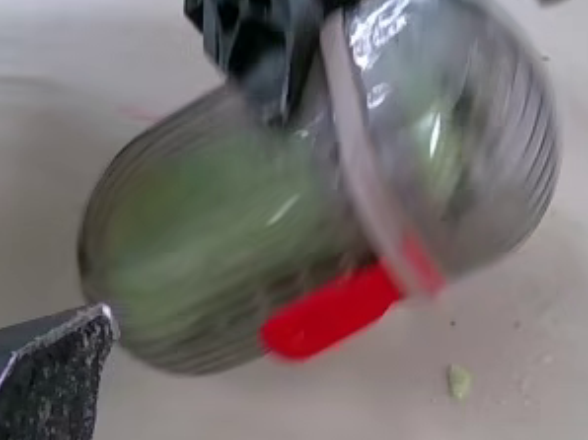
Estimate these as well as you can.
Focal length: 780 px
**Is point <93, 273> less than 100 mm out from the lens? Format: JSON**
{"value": false}

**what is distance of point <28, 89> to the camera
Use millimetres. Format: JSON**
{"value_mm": 343}

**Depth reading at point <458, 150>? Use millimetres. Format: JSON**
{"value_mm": 154}

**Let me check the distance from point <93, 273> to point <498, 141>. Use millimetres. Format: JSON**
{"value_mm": 93}

